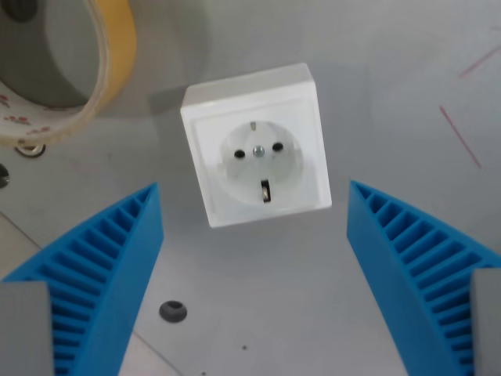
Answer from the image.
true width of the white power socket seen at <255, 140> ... 6.0 centimeters.
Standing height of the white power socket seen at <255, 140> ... 4.9 centimeters.
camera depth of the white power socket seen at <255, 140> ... 23.0 centimeters.
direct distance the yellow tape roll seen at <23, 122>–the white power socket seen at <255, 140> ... 11.1 centimeters.
